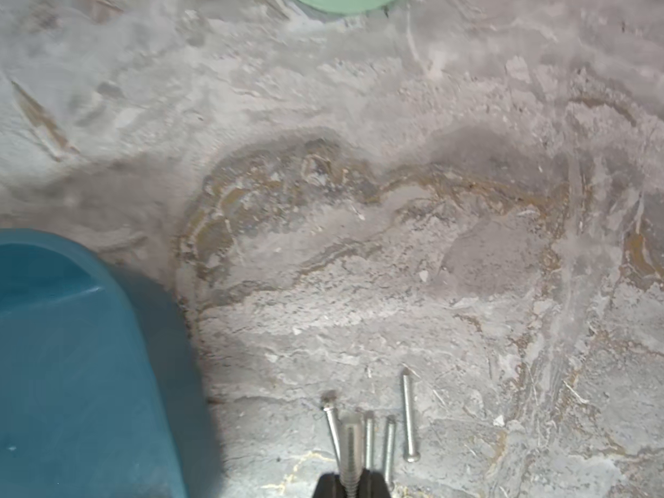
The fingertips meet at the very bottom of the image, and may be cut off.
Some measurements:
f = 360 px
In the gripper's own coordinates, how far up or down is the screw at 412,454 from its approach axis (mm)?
Move the gripper 79 mm down.
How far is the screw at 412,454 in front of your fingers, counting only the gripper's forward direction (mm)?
Estimated 77 mm.
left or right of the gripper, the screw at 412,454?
right
